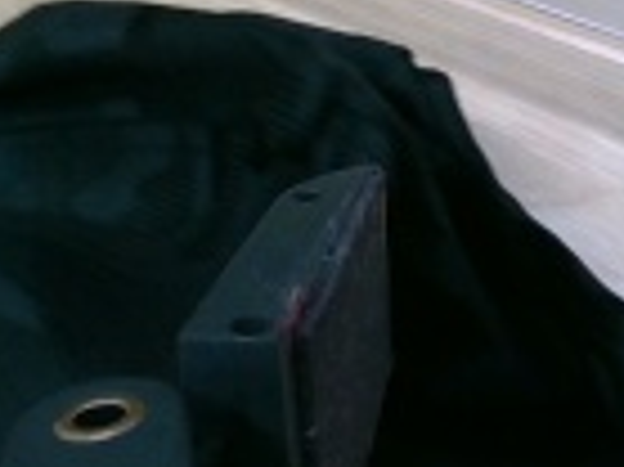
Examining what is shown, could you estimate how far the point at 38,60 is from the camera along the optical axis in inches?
8.39

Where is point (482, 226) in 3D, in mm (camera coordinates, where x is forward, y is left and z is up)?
(169, -30, 1)

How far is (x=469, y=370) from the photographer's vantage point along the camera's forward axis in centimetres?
16.4

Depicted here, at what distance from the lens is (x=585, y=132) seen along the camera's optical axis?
0.23 metres

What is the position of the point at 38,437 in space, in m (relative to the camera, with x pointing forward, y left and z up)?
(0.071, 0.018, -0.014)

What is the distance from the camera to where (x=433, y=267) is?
0.16m

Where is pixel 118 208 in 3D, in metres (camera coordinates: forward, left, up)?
(0.195, 0.035, 0.005)

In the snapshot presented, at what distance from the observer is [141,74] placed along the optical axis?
0.668ft

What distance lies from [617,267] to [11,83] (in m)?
0.13

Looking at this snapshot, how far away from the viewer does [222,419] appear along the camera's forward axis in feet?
0.24

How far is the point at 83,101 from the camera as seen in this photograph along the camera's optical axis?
212 mm

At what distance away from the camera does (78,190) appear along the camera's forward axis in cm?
20.1

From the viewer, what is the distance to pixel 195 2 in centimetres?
30.3
